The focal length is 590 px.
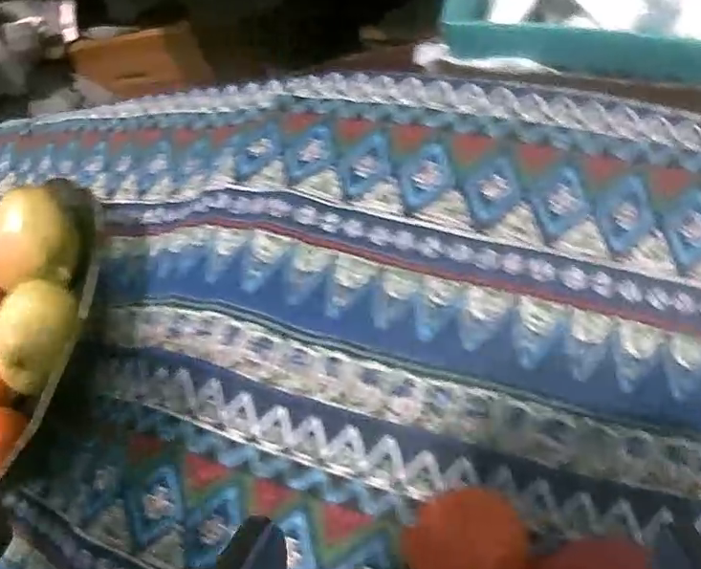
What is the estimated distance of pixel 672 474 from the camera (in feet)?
0.707

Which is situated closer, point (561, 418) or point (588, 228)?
point (561, 418)

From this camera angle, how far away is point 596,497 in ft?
0.725

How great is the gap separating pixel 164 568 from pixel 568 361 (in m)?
0.209

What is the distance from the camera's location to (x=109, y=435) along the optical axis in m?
0.285

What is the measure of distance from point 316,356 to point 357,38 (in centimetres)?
69.6

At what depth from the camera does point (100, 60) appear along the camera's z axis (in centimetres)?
94.9

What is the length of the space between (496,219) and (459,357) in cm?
7.8

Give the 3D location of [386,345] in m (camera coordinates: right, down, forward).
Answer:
(0.017, 0.029, 0.280)

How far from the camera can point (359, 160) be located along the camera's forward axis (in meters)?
0.333

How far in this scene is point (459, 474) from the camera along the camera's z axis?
24.2 centimetres

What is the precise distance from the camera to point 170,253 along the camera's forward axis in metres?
0.343

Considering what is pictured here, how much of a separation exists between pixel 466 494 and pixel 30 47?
1003 mm

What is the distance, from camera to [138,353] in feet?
1.017

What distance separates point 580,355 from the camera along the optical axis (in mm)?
255

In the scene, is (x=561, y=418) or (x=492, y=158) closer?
(x=561, y=418)

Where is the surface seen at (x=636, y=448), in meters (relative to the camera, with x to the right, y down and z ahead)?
(0.123, 0.070, 0.226)

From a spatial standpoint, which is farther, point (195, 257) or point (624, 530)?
point (195, 257)

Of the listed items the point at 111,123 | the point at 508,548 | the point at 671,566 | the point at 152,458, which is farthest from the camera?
the point at 111,123

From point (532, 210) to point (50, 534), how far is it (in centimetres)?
30.5

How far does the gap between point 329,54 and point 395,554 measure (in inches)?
30.75

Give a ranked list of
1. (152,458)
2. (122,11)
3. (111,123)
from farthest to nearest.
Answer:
(122,11), (111,123), (152,458)

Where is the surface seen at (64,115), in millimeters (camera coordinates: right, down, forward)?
(-264, -160, 480)
